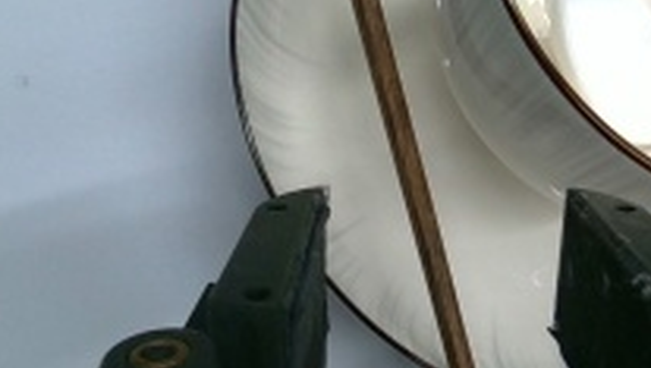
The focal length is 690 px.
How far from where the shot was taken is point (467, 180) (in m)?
0.19

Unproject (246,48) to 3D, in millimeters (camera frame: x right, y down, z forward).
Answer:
(-17, -30, 162)

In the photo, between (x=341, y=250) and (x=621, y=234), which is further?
(x=341, y=250)

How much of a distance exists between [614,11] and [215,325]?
6.33 inches

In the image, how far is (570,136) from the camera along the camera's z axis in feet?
0.43

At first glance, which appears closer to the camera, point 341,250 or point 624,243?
point 624,243

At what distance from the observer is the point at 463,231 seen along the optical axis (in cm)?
18.1

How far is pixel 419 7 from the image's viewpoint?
20.4 cm

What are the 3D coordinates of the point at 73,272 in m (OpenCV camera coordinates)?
(-0.058, 0.021, 0.164)

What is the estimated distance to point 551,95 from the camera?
0.421 feet

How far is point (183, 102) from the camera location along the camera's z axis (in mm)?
185

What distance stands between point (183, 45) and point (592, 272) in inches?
5.21

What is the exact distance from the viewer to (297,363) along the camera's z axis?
0.250ft

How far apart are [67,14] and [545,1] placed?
4.72 inches

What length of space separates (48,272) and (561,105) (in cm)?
11.9

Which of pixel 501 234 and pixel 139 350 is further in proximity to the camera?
pixel 501 234

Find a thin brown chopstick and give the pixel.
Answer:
(426,246)

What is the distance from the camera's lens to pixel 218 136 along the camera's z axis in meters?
0.18
